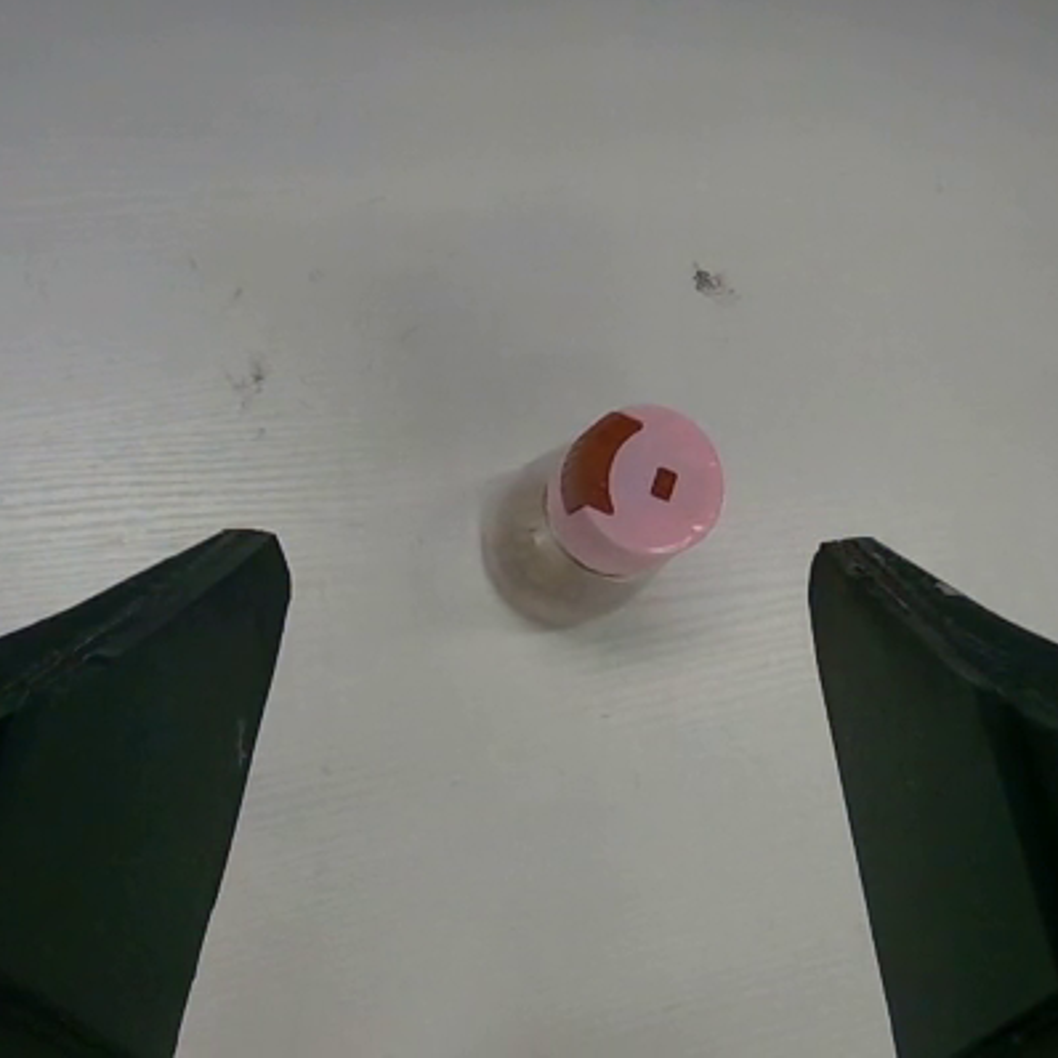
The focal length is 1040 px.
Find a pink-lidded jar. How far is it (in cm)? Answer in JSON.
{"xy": [583, 525], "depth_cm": 29.9}
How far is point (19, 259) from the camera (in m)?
0.37
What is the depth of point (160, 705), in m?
0.10
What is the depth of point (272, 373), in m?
0.39
